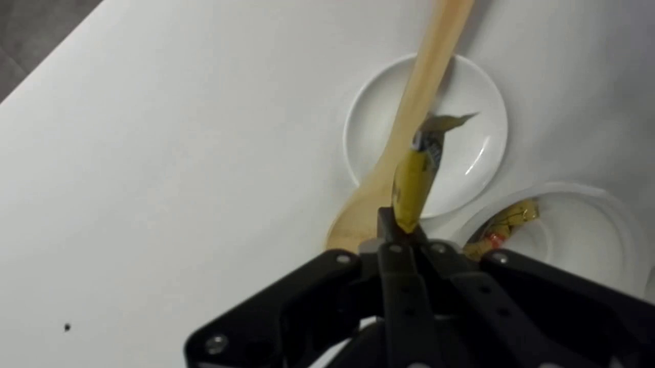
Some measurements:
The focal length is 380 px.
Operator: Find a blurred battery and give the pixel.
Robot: I can't answer that: there isn't a blurred battery in the photo.
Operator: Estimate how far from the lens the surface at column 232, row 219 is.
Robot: The distance from the camera to the surface at column 232, row 219 is 30 cm.
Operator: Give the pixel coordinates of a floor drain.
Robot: I can't see the floor drain here.
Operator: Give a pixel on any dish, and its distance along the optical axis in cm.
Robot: column 463, row 176, 29 cm
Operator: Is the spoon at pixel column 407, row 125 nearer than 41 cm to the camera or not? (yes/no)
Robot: yes
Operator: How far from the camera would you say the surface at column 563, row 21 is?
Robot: In this image, the depth of the surface at column 563, row 21 is roughly 27 cm.
